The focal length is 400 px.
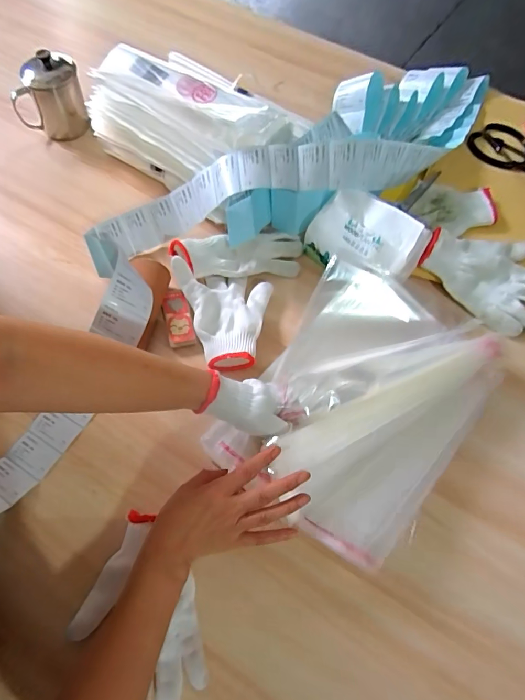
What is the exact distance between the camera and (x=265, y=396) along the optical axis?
43.8cm

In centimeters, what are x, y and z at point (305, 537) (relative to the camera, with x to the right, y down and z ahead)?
(4.6, 21.9, 43.4)

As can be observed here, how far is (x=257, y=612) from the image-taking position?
0.39 meters

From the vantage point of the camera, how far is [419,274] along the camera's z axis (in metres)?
0.64

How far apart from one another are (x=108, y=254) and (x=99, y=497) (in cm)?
31.8

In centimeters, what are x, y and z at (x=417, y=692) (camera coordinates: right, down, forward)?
(15.5, 34.9, 37.3)

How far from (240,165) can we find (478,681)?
0.66m

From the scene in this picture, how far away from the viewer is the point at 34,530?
15.98 inches

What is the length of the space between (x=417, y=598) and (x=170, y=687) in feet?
0.92

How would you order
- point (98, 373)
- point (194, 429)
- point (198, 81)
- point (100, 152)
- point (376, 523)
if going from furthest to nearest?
point (100, 152) → point (198, 81) → point (194, 429) → point (376, 523) → point (98, 373)

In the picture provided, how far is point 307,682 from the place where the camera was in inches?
14.44

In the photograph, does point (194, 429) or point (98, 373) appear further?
point (194, 429)

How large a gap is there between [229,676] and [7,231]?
0.71m

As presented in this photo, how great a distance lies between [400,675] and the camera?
380 mm

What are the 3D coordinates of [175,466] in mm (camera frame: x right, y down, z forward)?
(-110, 149, 465)

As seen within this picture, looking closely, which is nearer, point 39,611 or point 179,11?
point 39,611

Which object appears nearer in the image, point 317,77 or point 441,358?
point 441,358

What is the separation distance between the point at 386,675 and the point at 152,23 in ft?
4.03

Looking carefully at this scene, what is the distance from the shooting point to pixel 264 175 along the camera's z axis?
0.57m

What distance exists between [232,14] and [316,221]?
68.7cm

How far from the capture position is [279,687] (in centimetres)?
36.2

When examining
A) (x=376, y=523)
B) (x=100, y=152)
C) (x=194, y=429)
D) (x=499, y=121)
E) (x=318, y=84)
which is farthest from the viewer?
(x=318, y=84)

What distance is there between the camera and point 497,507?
48.5 cm
